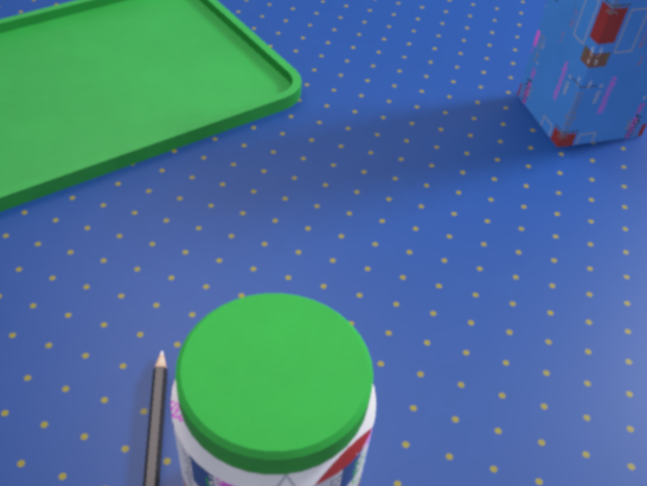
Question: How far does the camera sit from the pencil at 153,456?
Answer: About 14 inches

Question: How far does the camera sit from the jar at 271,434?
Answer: About 9 inches

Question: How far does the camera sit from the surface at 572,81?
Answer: About 21 inches

